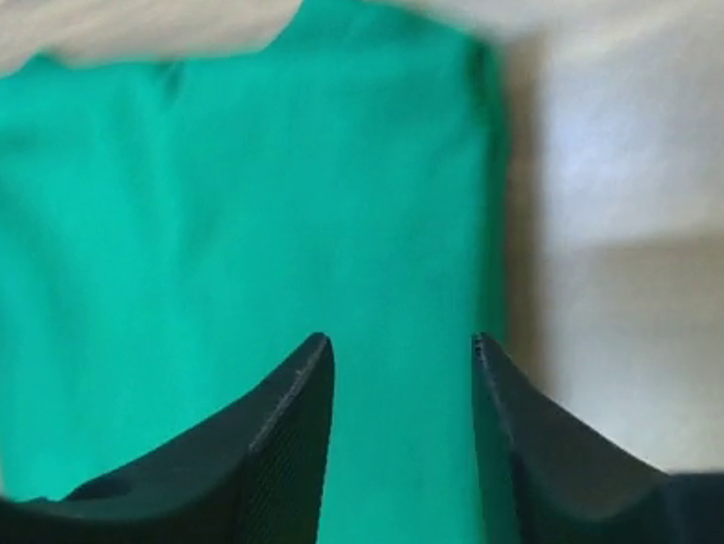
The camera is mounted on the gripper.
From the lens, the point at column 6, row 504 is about 1.7 inches away.
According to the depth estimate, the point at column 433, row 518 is 9.5 inches from the camera.
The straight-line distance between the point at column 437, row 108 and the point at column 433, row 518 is 5.2 inches.
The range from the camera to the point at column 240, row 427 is 3.9 inches.
